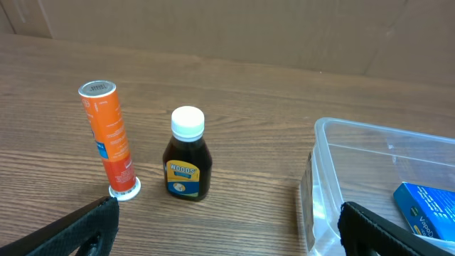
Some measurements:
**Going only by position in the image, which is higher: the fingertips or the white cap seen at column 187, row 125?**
In the image, the white cap seen at column 187, row 125 appears higher than the fingertips.

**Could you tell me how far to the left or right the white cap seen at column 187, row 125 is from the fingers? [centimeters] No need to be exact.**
Something like 3 centimeters left.

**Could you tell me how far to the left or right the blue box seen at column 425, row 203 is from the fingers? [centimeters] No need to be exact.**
Something like 22 centimeters right.

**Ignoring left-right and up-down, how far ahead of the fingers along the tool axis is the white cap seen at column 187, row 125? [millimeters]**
Close to 111 millimeters.

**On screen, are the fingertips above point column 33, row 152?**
No.

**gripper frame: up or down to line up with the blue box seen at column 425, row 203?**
The gripper should go down.

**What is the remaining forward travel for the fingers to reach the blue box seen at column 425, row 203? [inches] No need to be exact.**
5 inches from the fingertips.

